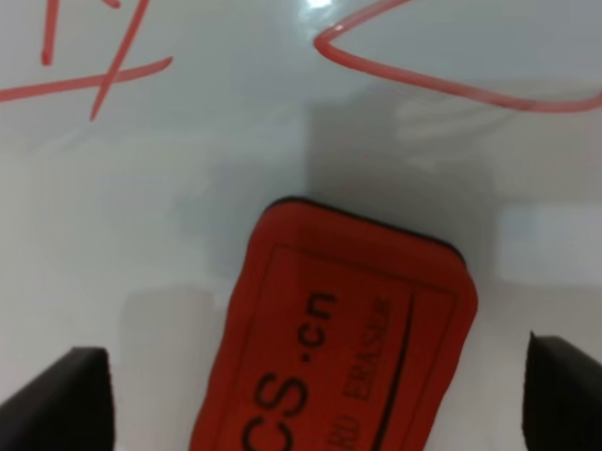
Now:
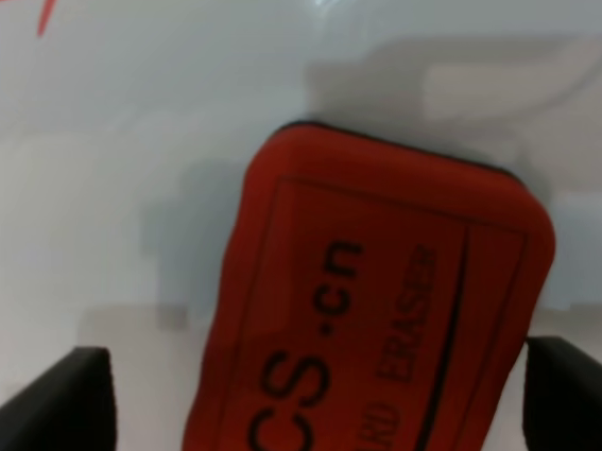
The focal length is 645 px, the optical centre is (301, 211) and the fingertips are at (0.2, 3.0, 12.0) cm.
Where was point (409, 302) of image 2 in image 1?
[369, 340]
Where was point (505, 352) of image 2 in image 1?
[441, 380]
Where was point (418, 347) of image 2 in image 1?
[375, 374]
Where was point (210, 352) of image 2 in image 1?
[216, 372]
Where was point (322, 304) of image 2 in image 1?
[303, 338]
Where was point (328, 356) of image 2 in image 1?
[307, 378]
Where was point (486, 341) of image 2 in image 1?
[424, 371]
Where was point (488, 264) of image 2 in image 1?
[427, 313]
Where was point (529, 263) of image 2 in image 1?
[457, 314]
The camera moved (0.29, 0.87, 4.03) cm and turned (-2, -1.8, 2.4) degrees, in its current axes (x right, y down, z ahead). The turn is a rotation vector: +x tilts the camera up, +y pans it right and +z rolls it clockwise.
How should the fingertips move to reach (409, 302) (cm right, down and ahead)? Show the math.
Match in image 1: (369, 340)
Lens distortion: small
Corrected for the turn = (369, 340) rotated by (2, 1.8, -2.4) degrees = (394, 314)
Parallax in x = 394 - 409 = -15 px
Pixels from centre = 394 - 301 = 93 px
Depth = (focal length · move right - pixels from centre · move ahead) / parallax = (645 · 0.29 - 93 · 4.03) / (-15) = (187.05 - 374.79) / (-15) = -187.74 / (-15) = 12.5 cm
Right of the camera = (x - centre x) · depth / focal length = (409 - 301) · 12.5 / 645 = 2.1 cm
Down from the camera = (y - centre y) · depth / focal length = (302 - 211) · 12.5 / 645 = 1.8 cm
From the fingertips = (right, down, depth) - fingertips = (2.1, 1.8, 12.5) - (0.2, 3.0, 12.0) = (1.9, -1.2, 0.5) cm
Would closing now pinch that exact spot? maybe
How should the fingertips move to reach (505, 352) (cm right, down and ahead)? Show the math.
Match in image 1: (441, 380)
Lens distortion: small
Corrected for the turn = (441, 380) rotated by (2, 1.8, -2.4) degrees = (468, 351)
Parallax in x = 468 - 505 = -37 px
Pixels from centre = 468 - 301 = 167 px
Depth = (focal length · move right - pixels from centre · move ahead) / parallax = (645 · 0.29 - 167 · 4.03) / (-37) = (187.05 - 673.01) / (-37) = -485.96 / (-37) = 13.1 cm
Right of the camera = (x - centre x) · depth / focal length = (505 - 301) · 13.1 / 645 = 4.1 cm
Down from the camera = (y - centre y) · depth / focal length = (352 - 211) · 13.1 / 645 = 2.9 cm
From the fingertips = (right, down, depth) - fingertips = (4.1, 2.9, 13.1) - (0.2, 3.0, 12.0) = (3.9, -0.1, 1.1) cm
Would closing now pinch that exact spot? maybe
